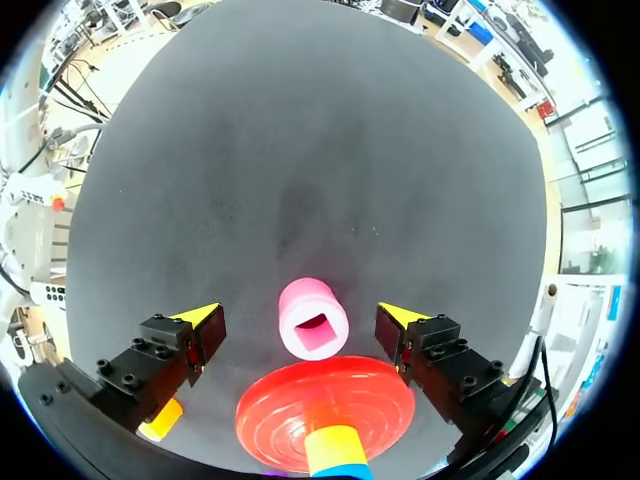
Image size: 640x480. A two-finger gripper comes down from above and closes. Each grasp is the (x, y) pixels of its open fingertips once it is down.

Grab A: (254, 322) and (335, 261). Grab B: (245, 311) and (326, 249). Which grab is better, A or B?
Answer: A

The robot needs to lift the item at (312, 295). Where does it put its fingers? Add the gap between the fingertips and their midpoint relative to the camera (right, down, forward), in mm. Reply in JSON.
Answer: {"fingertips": [[265, 321], [354, 300]], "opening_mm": 55, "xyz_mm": [1, 47, 121]}

